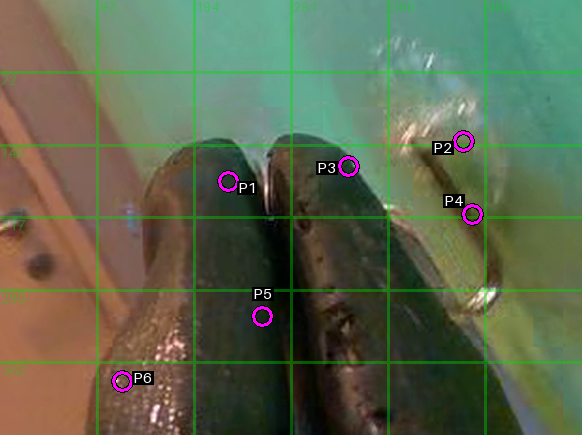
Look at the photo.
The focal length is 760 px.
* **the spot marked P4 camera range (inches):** 4.7
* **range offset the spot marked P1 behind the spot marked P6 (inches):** 0.9
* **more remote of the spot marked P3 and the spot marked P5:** spot marked P3
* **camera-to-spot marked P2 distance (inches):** 4.4
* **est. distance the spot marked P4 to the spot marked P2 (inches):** 0.5
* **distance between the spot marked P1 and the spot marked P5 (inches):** 0.9
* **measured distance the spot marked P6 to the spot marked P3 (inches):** 1.7
